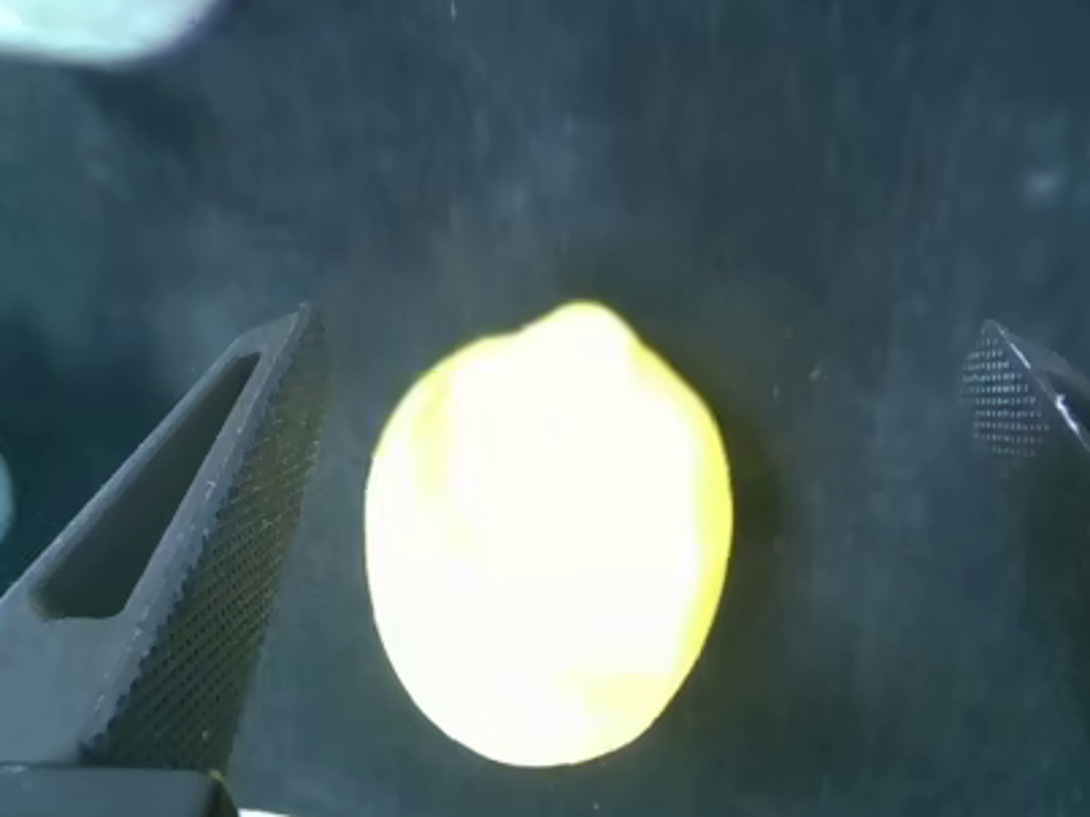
Measured from the camera, the lemon at [550, 545] is 13.9 cm away.
The breadth of the lemon at [550, 545] is about 6.0 cm.
